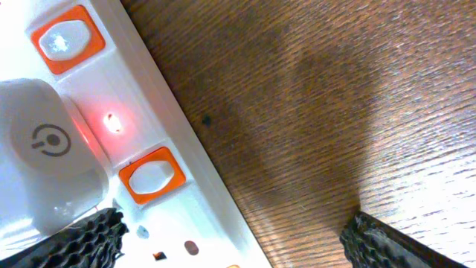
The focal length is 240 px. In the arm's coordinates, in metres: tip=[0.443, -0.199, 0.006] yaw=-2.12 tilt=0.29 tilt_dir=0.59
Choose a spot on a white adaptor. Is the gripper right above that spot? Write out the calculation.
White adaptor: at (37, 164)
Where the gripper would land: (235, 221)
Error right in the image ≈ -0.041 m
Error up in the image ≈ 0.037 m
Image right, in the arm's axes = (cos(yaw), sin(yaw)) = (cos(-2.12), sin(-2.12)) = (-0.522, -0.853)
Image up, in the arm's axes = (-sin(yaw), cos(yaw)) = (0.853, -0.522)
Move = error right × image right + error up × image up = -0.041 × (-0.522, -0.853) + 0.037 × (0.853, -0.522) = (0.053, 0.016) m
Goal = tip + move = (0.443, -0.199) + (0.053, 0.016) = (0.496, -0.183) m
Length of the move = √(0.053² + 0.016²) = 0.055 m
Lined up (within 0.02 m)? 0.055 ≥ 0.02, so no
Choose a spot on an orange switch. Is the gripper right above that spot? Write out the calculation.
Orange switch: at (152, 176)
Where the gripper would land: (235, 221)
Error right in the image ≈ -0.027 m
Error up in the image ≈ 0.022 m
Image right, in the arm's axes = (cos(yaw), sin(yaw)) = (cos(-2.12), sin(-2.12)) = (-0.522, -0.853)
Image up, in the arm's axes = (-sin(yaw), cos(yaw)) = (0.853, -0.522)
Move = error right × image right + error up × image up = -0.027 × (-0.522, -0.853) + 0.022 × (0.853, -0.522) = (0.033, 0.012) m
Goal = tip + move = (0.443, -0.199) + (0.033, 0.012) = (0.476, -0.187) m
Length of the move = √(0.033² + 0.012²) = 0.035 m
Lined up (within 0.02 m)? 0.035 ≥ 0.02, so no
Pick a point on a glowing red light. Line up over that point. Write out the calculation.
Glowing red light: at (111, 122)
Where the gripper would land: (235, 221)
Error right in the image ≈ -0.041 m
Error up in the image ≈ 0.040 m
Image right, in the arm's axes = (cos(yaw), sin(yaw)) = (cos(-2.12), sin(-2.12)) = (-0.522, -0.853)
Image up, in the arm's axes = (-sin(yaw), cos(yaw)) = (0.853, -0.522)
Move = error right × image right + error up × image up = -0.041 × (-0.522, -0.853) + 0.040 × (0.853, -0.522) = (0.056, 0.014) m
Goal = tip + move = (0.443, -0.199) + (0.056, 0.014) = (0.499, -0.185) m
Length of the move = √(0.056² + 0.014²) = 0.058 m
Lined up already (within 0.02 m)? 0.058 ≥ 0.02, so no
